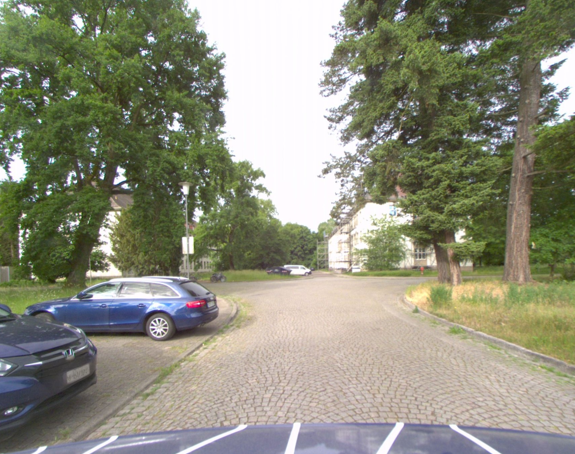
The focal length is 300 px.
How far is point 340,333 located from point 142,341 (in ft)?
16.2

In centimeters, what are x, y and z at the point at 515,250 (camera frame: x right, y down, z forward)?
(1025, 107, 1330)

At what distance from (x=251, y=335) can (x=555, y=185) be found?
1668 cm

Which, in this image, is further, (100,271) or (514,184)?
(100,271)

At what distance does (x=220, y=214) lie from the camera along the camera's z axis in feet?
187

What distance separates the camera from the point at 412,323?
858 cm

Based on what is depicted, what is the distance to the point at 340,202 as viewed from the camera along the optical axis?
18.3 meters

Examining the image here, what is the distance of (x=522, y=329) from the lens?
5997 millimetres

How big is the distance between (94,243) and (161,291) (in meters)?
19.2

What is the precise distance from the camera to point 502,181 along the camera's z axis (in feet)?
56.6

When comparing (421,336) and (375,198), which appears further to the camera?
(375,198)

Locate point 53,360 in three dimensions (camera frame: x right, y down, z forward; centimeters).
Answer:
(-240, 137, 304)

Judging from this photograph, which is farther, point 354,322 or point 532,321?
point 354,322

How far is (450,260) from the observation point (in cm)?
1425

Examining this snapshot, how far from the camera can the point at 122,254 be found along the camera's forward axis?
129ft

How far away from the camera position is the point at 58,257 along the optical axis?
37244 millimetres

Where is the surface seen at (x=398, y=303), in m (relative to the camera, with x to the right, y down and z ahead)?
(5.02, 3.44, 13.23)

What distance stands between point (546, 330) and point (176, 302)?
25.3 feet

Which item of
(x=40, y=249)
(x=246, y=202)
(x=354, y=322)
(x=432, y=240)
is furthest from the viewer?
(x=246, y=202)

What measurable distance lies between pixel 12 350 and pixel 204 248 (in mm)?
53383

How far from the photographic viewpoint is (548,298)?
860 centimetres

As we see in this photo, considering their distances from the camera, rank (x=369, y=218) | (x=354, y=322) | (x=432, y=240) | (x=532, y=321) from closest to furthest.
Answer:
(x=532, y=321) < (x=354, y=322) < (x=432, y=240) < (x=369, y=218)

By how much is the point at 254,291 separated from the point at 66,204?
13.0 meters
